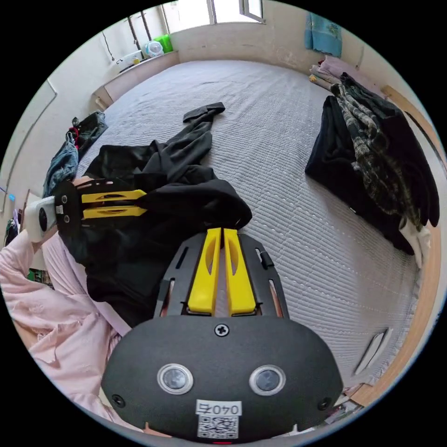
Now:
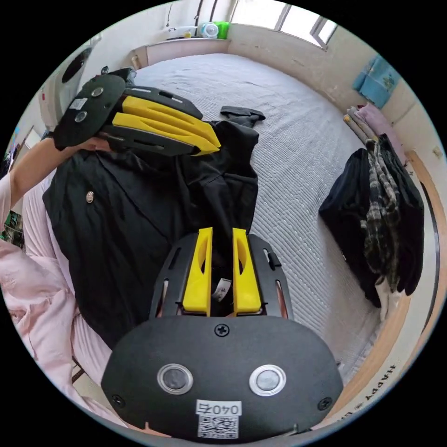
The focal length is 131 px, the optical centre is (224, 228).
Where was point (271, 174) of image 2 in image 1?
[242, 155]
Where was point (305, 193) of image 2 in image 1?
[283, 159]
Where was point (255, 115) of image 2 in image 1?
[212, 109]
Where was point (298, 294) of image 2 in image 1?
[308, 263]
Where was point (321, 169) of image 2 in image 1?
[297, 132]
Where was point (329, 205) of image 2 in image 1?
[312, 161]
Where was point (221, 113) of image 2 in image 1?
[184, 121]
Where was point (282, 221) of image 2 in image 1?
[266, 193]
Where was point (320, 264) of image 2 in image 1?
[325, 224]
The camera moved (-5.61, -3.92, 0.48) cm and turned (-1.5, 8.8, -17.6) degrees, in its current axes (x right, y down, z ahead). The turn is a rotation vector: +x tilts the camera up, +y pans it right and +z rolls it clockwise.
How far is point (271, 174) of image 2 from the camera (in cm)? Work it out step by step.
Same point in image 1: (242, 155)
Lens distortion: too large to triangulate
Estimated depth: about 27.6 cm
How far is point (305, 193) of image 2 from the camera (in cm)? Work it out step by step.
Same point in image 1: (283, 159)
Lens distortion: too large to triangulate
Estimated depth: about 28.2 cm
